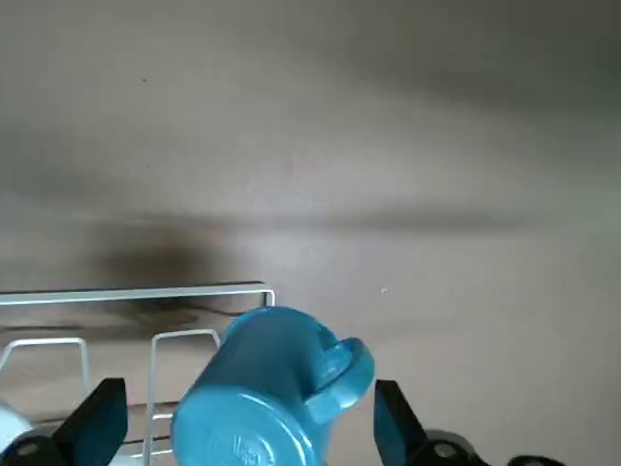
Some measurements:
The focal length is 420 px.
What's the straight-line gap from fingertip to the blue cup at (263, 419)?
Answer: 1.6 centimetres.
